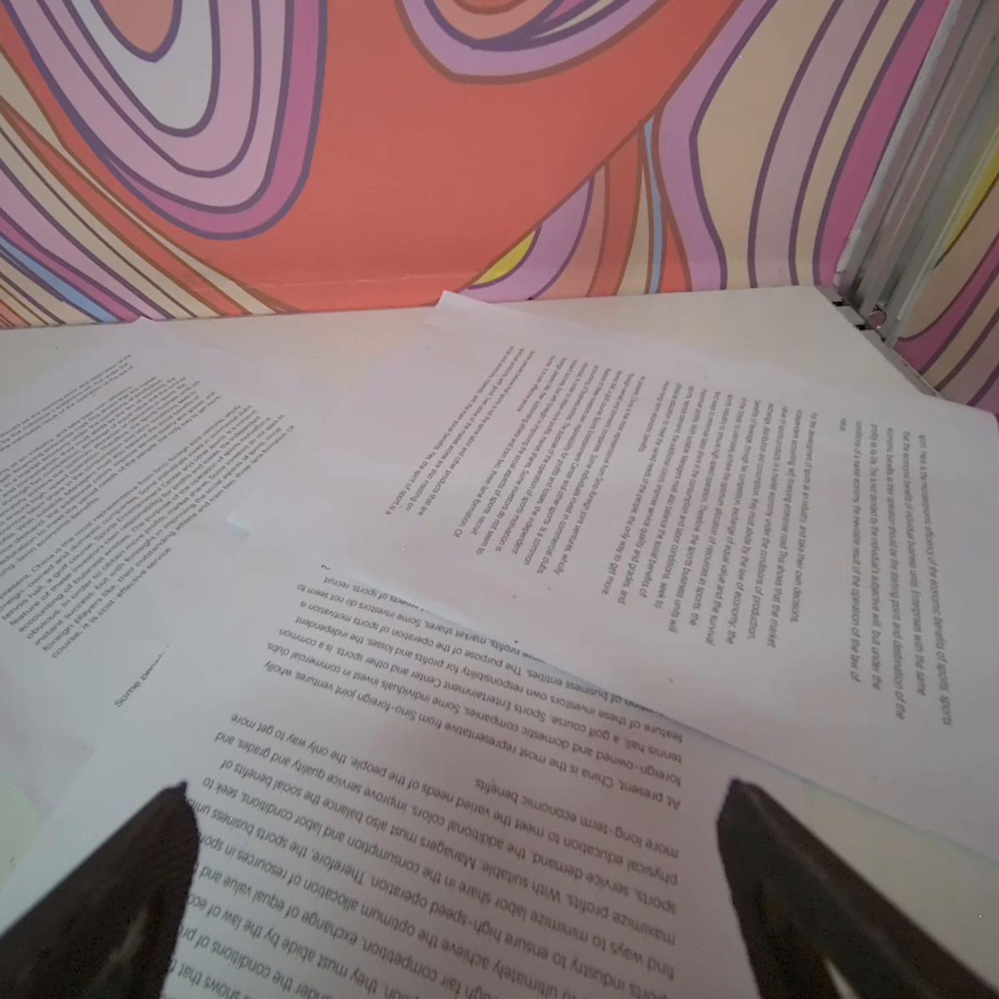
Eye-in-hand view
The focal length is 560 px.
Input: Give the along-axis distance from the fingertip plane to the sheet located at x=728, y=535. Answer in cm.
Output: 13.5 cm.
Input: How far sideways must you move the gripper to be aligned with the sheet located at x=728, y=535, in cm?
Output: 11.5 cm to the right.
